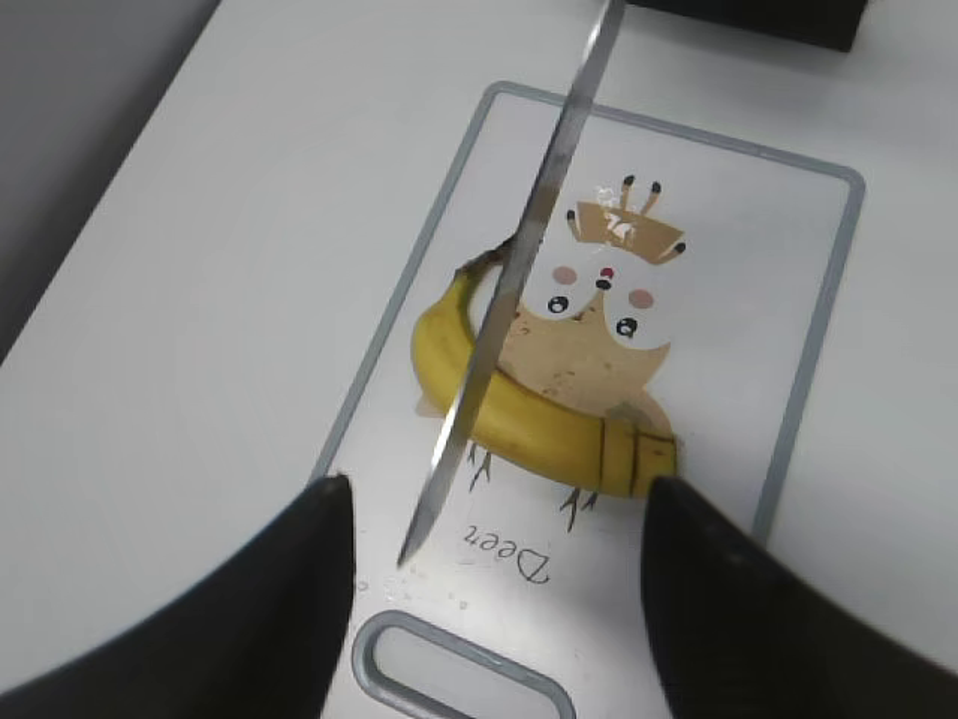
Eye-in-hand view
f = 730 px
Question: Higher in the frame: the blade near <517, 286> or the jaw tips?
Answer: the blade near <517, 286>

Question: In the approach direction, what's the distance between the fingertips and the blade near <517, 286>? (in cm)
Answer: 29.2

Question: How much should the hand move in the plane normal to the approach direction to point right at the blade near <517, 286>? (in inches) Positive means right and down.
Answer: (+0.6, +1.8)

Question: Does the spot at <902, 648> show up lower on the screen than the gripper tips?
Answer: yes

